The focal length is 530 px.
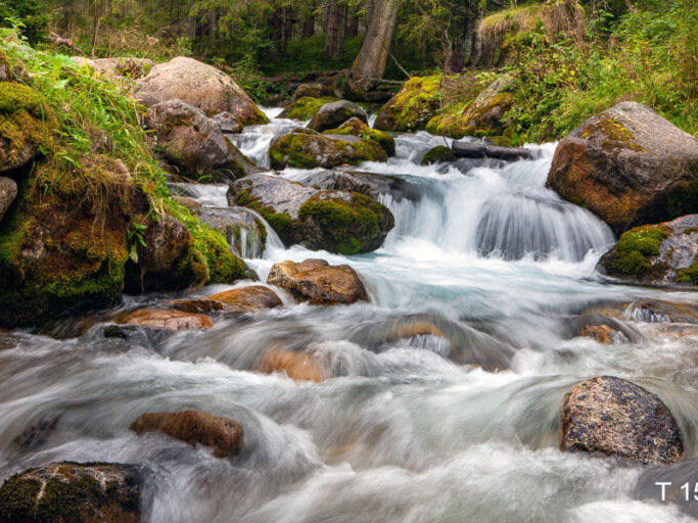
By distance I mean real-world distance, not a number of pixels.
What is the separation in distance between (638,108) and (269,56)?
745 inches

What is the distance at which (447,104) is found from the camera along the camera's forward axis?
1515 centimetres

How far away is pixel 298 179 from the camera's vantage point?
32.4ft

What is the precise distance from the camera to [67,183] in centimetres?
414

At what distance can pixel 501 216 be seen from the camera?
8.82 metres

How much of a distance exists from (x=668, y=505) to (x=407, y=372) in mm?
2006

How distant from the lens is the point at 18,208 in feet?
13.2

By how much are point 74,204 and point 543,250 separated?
262 inches

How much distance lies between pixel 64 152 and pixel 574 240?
22.9 ft

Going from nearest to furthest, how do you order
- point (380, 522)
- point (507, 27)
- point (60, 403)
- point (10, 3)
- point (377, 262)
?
point (380, 522) → point (60, 403) → point (377, 262) → point (10, 3) → point (507, 27)

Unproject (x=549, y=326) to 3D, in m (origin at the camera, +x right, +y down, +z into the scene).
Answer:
(1.97, 0.64, 5.24)

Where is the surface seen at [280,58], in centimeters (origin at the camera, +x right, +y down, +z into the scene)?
(-309, -915, 2397)

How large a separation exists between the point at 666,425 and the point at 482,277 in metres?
4.52

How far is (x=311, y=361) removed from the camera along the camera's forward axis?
4.11 meters

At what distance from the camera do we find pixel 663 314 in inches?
206

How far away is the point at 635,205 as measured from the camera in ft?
26.1

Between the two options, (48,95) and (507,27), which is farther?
(507,27)

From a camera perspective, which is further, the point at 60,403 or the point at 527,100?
the point at 527,100

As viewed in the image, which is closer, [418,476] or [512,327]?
[418,476]

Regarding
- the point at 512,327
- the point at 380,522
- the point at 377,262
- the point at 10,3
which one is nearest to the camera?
the point at 380,522

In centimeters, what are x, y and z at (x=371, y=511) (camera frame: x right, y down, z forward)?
(11, 119, 253)

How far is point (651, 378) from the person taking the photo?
394 cm

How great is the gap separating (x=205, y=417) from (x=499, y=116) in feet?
39.9
